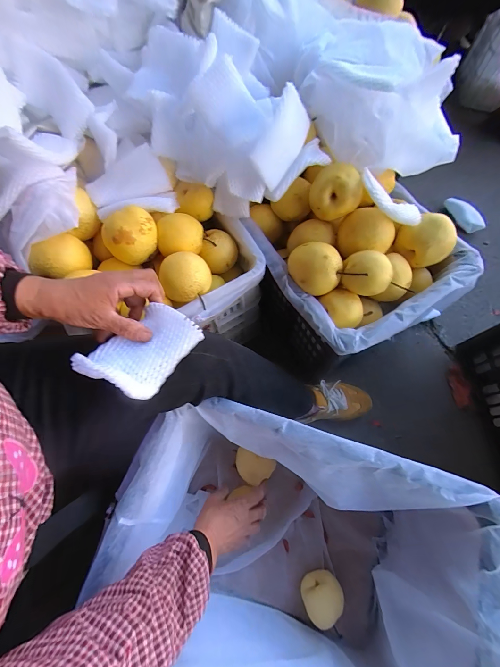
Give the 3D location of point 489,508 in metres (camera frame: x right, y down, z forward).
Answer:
(0.307, 0.224, 0.359)

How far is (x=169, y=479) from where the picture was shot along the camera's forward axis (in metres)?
0.439

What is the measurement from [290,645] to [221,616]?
115mm

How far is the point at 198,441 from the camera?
0.532m

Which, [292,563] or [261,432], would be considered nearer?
[261,432]

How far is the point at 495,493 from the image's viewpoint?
0.369m

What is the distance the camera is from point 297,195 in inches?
21.14

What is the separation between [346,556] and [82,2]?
1.033m

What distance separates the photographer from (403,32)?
48.4cm

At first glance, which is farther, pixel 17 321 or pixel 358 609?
pixel 358 609

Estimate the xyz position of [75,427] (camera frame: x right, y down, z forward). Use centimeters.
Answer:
(-24.3, 13.1, 39.2)

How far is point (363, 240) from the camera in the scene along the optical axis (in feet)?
1.615

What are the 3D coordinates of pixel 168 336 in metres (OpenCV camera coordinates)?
(-0.092, 0.003, 0.317)

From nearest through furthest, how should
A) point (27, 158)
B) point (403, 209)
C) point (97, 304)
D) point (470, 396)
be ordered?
1. point (97, 304)
2. point (27, 158)
3. point (403, 209)
4. point (470, 396)

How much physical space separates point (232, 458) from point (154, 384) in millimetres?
396

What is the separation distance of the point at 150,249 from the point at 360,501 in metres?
0.524

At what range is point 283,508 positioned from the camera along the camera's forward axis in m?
0.577

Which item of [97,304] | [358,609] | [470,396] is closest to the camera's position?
[97,304]

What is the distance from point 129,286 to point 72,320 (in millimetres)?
69

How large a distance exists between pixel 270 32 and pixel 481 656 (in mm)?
979

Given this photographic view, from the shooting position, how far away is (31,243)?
42.4cm

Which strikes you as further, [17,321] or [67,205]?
[67,205]

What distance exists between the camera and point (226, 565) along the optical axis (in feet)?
1.827
